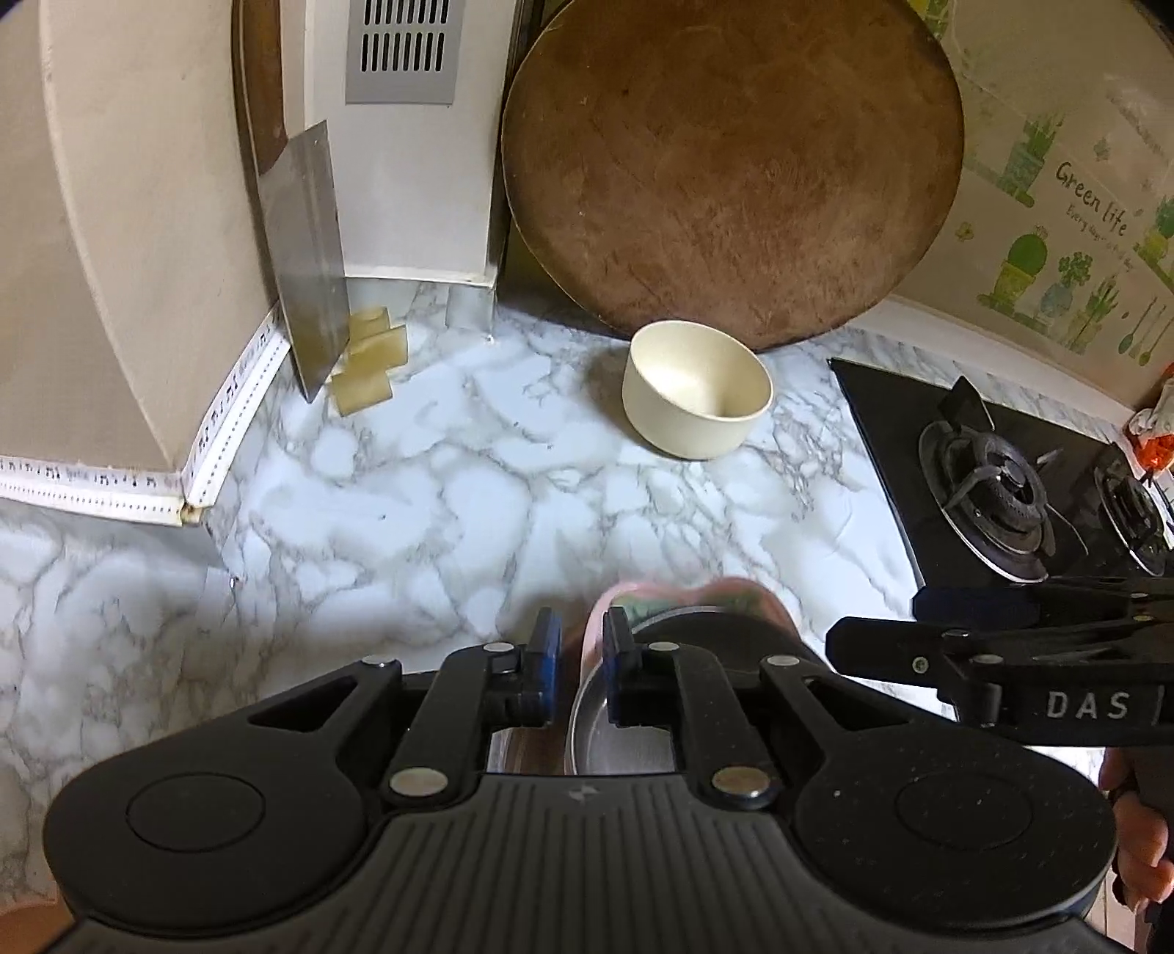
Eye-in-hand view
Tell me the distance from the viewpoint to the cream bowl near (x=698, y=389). Somewhere near 45.8cm.
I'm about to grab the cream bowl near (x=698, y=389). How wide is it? About 11.0cm across.
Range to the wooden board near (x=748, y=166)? I'd say 34.7cm.
